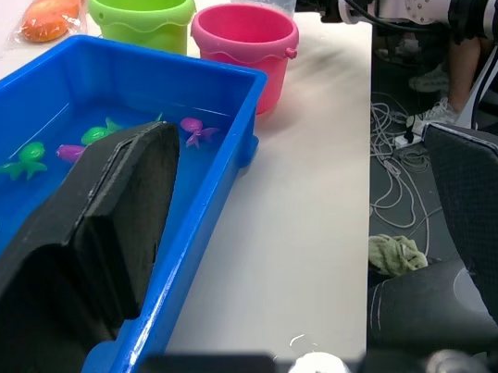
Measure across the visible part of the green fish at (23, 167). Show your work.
Actual size ~ 2.3 cm
Edge pixels: (17, 155), (29, 179)
Size in pixels = sqrt((29 - 17)**2 + (179 - 155)**2) = 27 px
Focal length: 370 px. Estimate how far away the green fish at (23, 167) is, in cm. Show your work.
Depth = focal length * actual size / size in pixels = 370 * 2.3 / 27 = 31.5 cm
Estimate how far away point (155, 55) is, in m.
0.341
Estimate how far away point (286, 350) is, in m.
0.234
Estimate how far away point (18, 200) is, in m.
0.280
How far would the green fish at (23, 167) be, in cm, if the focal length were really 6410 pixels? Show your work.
Depth = focal length * actual size / size in pixels = 6410 * 2.3 / 27 = 546.0 cm
